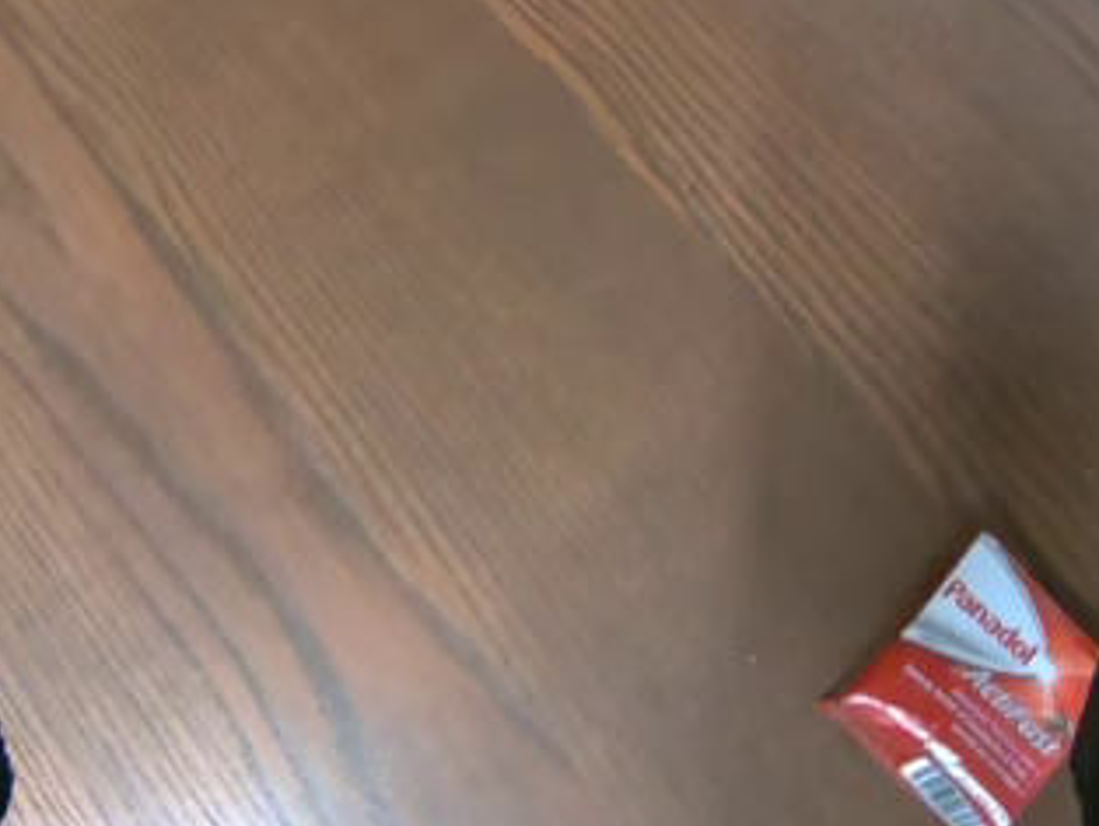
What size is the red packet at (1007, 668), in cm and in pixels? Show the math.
True size ≈ 8.4 cm
Opposite edges: (904, 778), (1063, 610)
Size in the image = √((1063 − 904)² + (778 − 610)²) = 231 px
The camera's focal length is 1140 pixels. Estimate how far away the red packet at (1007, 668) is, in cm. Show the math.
Depth = focal length × true size / size in the image = 1140 × 8.4 / 231 = 41.5 cm
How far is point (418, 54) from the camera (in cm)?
53.4
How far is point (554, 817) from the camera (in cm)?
41.8
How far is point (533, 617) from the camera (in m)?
0.443
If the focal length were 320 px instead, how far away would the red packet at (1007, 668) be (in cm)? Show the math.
Depth = focal length × true size / size in the image = 320 × 8.4 / 231 = 11.6 cm
